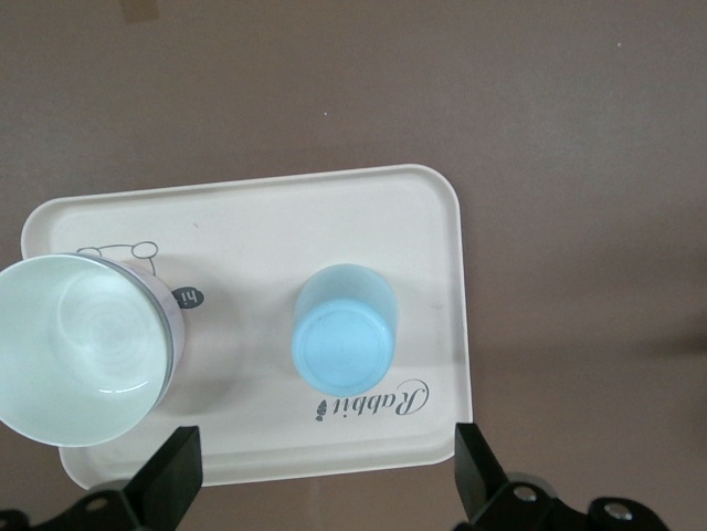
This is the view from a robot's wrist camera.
* **the light blue cup - width:** 5 centimeters.
* **straight-line distance the white bowl located at <92, 326> to the light blue cup located at <347, 304>:** 19 centimeters.
* **the light blue cup vs the white bowl located at <92, 326> closest:** The light blue cup.
